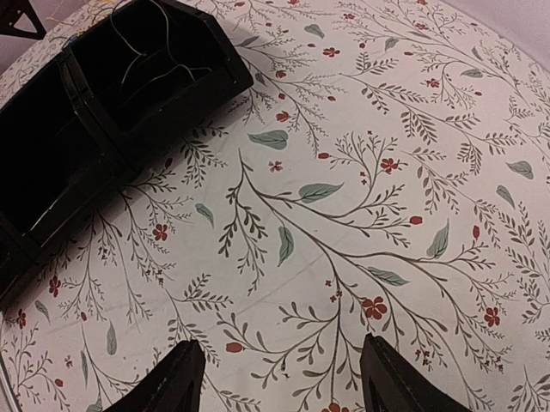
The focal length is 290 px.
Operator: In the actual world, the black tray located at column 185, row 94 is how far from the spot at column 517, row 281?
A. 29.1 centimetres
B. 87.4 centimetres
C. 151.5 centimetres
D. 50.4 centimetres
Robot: A
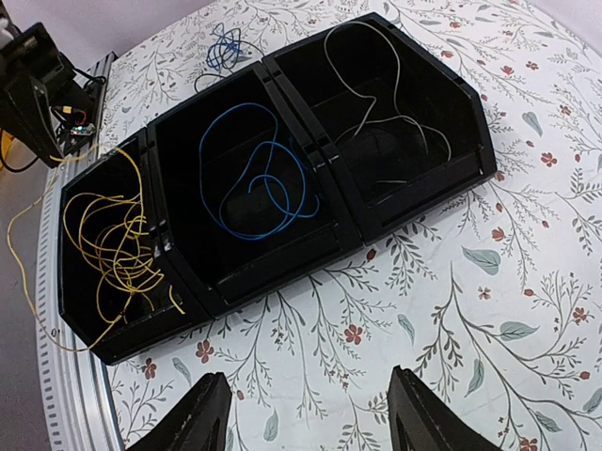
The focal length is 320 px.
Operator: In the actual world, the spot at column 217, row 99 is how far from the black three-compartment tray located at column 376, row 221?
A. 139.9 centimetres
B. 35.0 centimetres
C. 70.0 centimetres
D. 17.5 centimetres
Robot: D
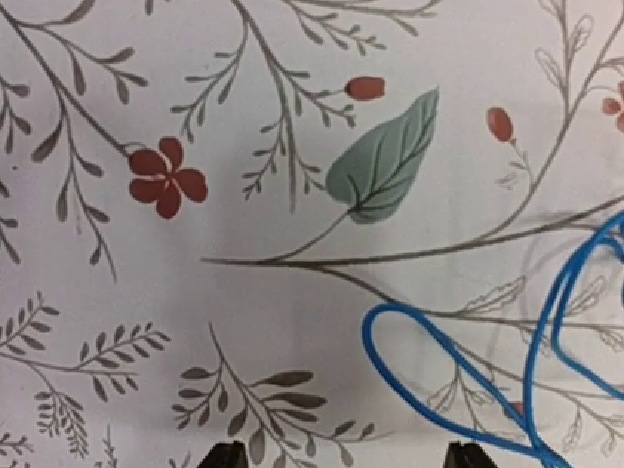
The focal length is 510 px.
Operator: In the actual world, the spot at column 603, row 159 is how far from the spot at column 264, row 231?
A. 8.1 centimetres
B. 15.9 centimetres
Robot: A
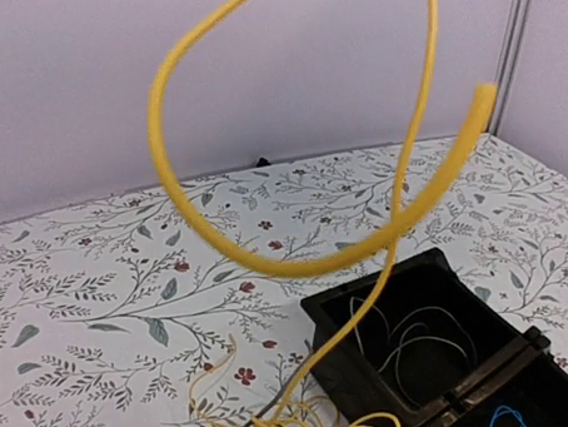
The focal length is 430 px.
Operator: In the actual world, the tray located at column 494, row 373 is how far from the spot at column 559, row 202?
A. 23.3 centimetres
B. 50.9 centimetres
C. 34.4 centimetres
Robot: B
